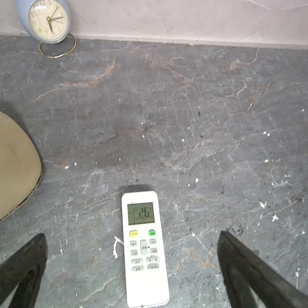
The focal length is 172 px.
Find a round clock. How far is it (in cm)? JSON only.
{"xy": [49, 19], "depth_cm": 31.0}
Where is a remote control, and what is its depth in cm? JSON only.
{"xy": [144, 248], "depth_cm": 23.9}
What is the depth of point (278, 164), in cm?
31.1
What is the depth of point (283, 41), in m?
0.435
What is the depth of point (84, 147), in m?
0.296
